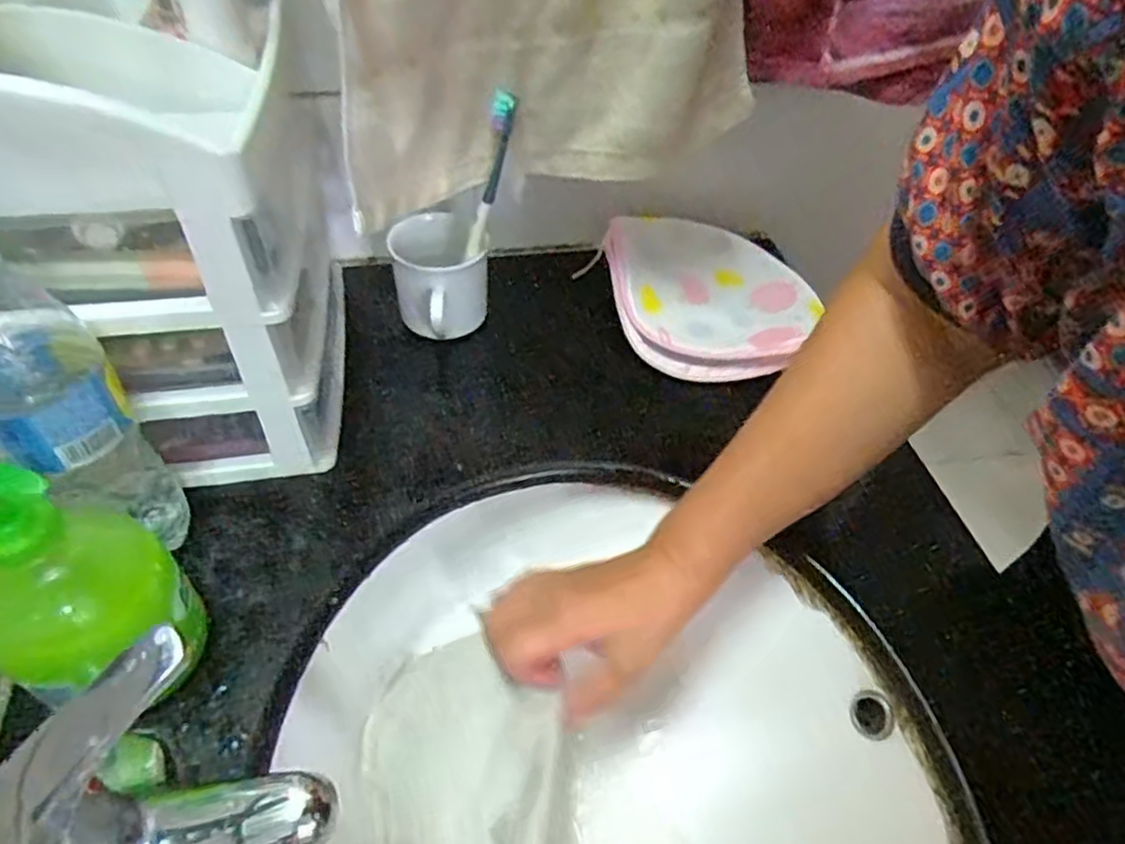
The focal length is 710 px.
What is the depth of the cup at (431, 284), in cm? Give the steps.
Edge pixels: (436, 212), (437, 341)
Actual size ≈ 10.5 cm
Size in the image = √((437 - 436)² + (341 - 212)²) = 129 px
Distance from the camera = focal length · actual size / size in the image = 710 · 10.5 / 129 = 57.8 cm
